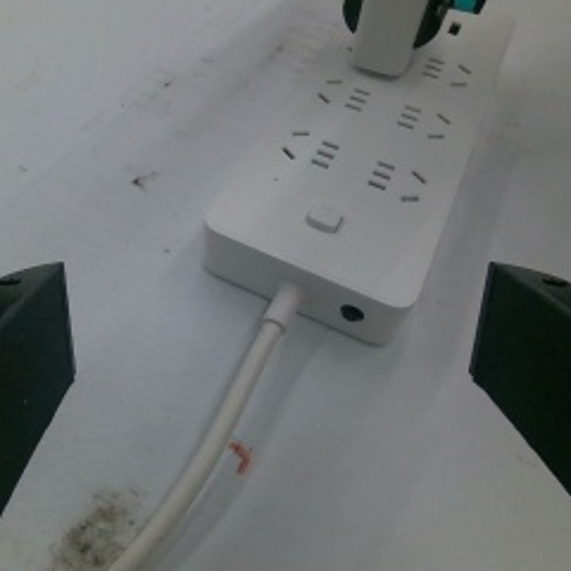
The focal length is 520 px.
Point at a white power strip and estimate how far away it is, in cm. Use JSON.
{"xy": [324, 220], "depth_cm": 19.9}
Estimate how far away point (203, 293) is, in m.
0.218
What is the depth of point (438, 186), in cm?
21.4
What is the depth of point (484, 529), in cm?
17.1
